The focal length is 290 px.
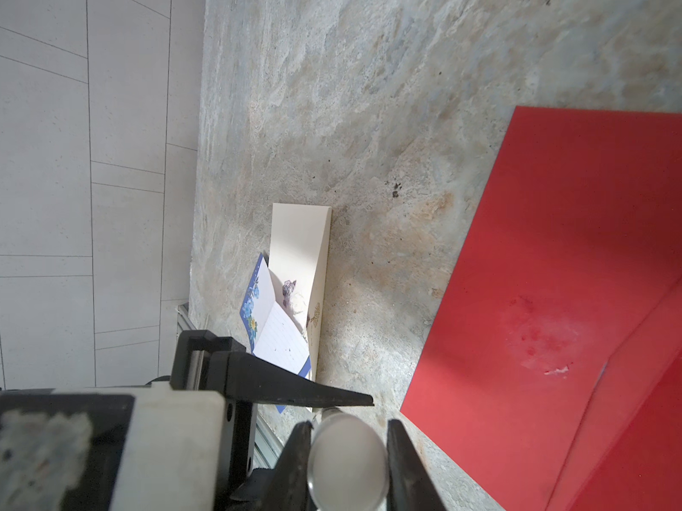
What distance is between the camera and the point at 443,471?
0.207 m

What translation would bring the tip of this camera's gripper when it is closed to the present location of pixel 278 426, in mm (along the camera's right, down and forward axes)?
(-83, 161, 285)

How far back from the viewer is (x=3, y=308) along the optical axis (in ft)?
1.715

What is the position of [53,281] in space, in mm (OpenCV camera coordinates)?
(-563, 47, 560)

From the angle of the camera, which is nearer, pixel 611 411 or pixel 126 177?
pixel 611 411

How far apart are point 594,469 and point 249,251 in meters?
0.417

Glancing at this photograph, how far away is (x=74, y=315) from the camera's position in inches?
23.25

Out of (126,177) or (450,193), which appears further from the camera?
(126,177)

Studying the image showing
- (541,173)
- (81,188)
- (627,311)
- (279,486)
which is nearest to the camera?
(279,486)

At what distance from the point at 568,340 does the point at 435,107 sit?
0.554 feet

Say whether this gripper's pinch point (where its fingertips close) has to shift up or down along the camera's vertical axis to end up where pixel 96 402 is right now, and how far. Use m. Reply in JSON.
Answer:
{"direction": "up", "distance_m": 0.025}

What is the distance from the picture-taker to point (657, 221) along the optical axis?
134mm

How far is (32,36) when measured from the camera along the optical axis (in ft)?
1.601

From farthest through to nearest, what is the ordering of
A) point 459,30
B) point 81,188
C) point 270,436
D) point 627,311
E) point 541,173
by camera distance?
point 81,188 → point 270,436 → point 459,30 → point 541,173 → point 627,311

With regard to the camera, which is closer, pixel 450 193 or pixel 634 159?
pixel 634 159

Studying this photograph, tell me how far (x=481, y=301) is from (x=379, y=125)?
0.537 ft

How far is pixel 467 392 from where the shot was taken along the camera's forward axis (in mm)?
193

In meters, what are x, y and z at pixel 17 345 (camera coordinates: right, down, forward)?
(-0.628, 0.163, 0.546)

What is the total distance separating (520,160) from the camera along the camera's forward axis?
17.7cm

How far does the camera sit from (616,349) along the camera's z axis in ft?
0.463

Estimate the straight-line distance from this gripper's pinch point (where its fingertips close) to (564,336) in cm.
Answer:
14.2

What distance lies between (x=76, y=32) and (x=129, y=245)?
0.355 meters

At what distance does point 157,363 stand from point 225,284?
0.386m

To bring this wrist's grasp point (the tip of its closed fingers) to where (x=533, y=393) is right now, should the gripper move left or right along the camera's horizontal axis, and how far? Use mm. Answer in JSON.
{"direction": "right", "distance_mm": 115}

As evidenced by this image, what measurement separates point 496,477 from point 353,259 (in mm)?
189

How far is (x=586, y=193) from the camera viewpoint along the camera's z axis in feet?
0.504

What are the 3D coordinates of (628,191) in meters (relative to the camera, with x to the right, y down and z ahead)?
(0.140, -0.029, 0.142)
